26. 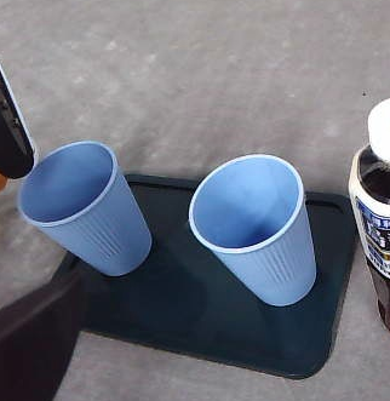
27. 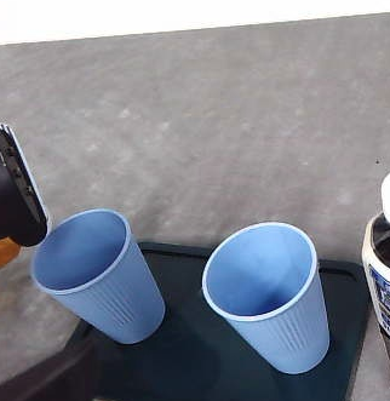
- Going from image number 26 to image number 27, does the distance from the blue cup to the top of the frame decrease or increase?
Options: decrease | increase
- increase
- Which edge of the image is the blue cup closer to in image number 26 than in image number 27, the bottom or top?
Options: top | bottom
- top
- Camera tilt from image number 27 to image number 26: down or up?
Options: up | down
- down
